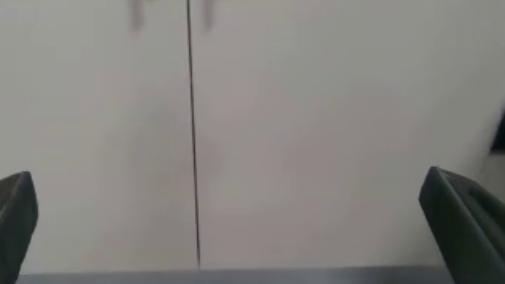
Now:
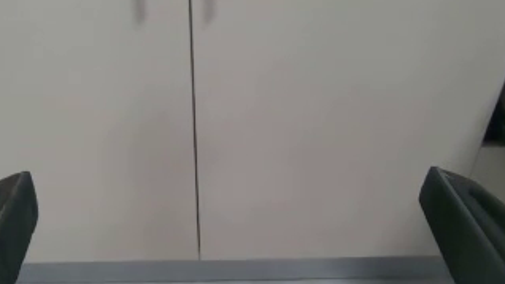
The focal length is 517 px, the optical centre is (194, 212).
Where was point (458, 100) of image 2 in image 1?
[464, 108]
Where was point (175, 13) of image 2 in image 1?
[173, 20]
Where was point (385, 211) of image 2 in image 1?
[389, 220]
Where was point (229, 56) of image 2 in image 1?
[229, 63]
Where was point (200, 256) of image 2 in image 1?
[200, 265]
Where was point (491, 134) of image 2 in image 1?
[499, 142]
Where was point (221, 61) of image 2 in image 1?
[221, 68]
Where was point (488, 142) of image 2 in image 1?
[496, 150]
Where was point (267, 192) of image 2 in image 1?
[268, 202]
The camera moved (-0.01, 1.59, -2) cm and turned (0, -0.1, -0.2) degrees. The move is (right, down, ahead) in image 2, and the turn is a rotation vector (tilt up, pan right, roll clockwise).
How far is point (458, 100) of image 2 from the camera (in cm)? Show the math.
Match in image 1: (464, 108)
Lens distortion: small
Corrected for the turn = (464, 108) rotated by (0, 0.1, 0.2) degrees = (466, 109)
Parallax in y = 109 − 100 = 9 px, too small to triangulate
Depth ≈ 69.0 cm
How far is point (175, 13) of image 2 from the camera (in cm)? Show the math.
Match in image 1: (173, 20)
Lens distortion: small
Corrected for the turn = (173, 20) rotated by (0, 0.1, 0.2) degrees = (175, 20)
Parallax in y = 20 − 13 = 7 px, too small to triangulate
Depth ≈ 61.5 cm
